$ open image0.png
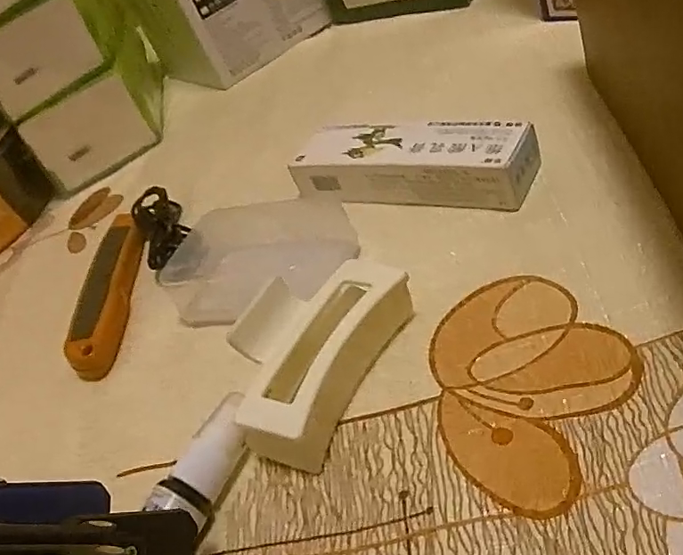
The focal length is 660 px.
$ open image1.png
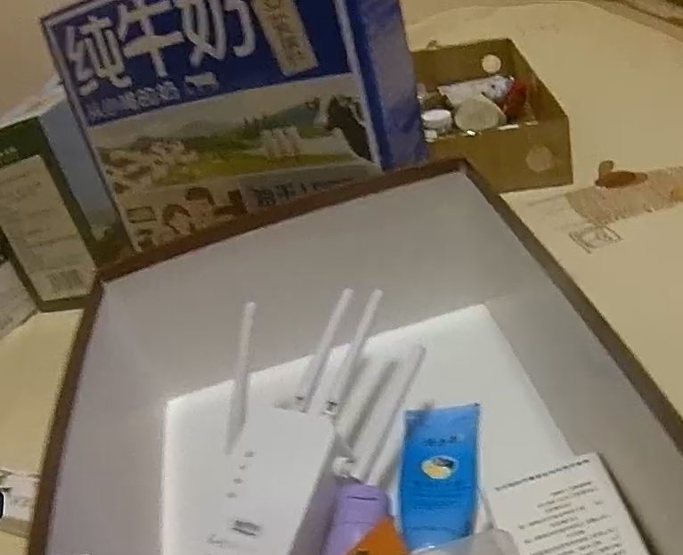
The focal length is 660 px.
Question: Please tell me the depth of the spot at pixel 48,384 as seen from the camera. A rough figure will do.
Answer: The depth is 544 millimeters.

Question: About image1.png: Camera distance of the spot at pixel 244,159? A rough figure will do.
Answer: Roughly 438 millimeters from the viewpoint.

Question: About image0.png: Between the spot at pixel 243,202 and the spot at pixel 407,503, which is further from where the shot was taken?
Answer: That's the spot at pixel 243,202.

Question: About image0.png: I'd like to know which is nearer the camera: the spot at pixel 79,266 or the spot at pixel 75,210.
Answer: The spot at pixel 79,266 is closest.

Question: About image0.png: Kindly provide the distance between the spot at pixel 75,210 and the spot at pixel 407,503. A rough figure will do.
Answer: About 400 millimeters apart.

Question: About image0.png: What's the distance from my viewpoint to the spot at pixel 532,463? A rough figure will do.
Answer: Maybe 206 millimeters.

